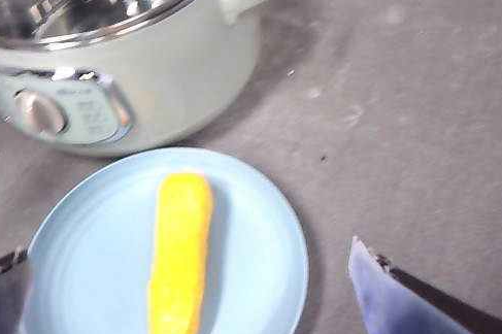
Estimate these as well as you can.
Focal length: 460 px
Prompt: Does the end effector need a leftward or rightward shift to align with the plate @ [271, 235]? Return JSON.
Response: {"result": "right"}

